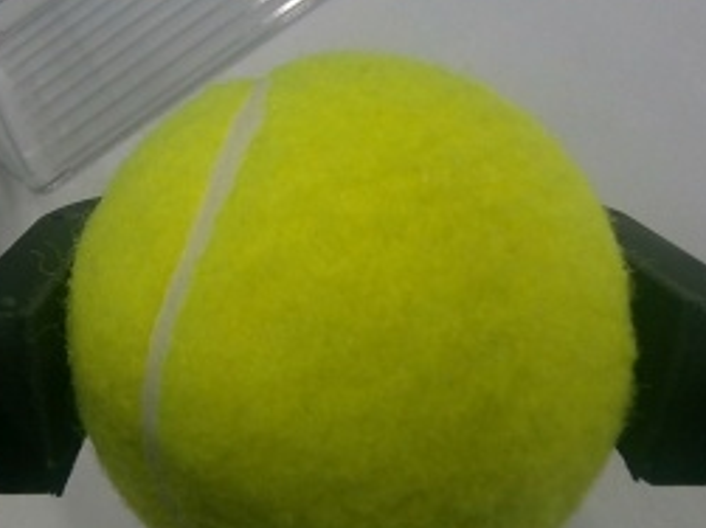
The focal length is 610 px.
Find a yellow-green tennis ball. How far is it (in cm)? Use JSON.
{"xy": [353, 327], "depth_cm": 5.7}
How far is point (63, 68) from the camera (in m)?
0.249
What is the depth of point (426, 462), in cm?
5.9
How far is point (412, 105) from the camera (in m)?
0.066
